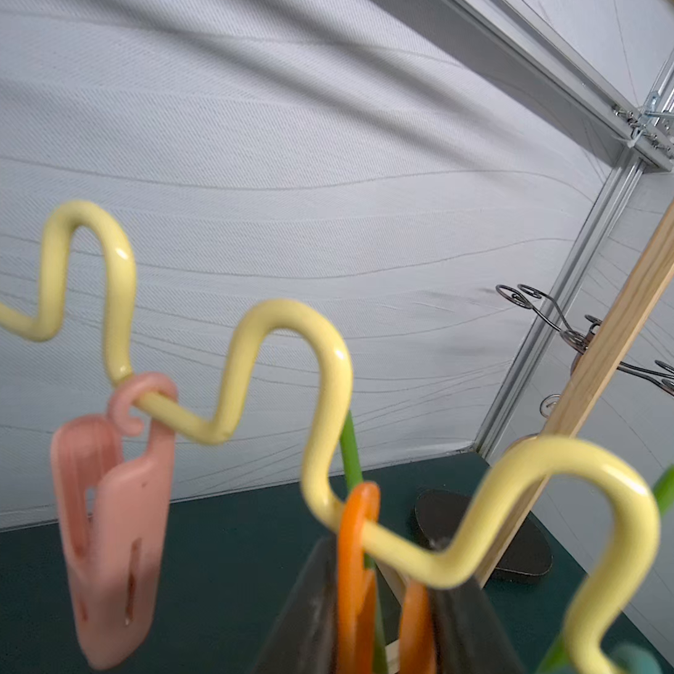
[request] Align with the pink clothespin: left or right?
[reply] left
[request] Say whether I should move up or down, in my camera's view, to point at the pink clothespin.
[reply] down
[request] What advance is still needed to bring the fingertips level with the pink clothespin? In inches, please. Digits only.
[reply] 0.2
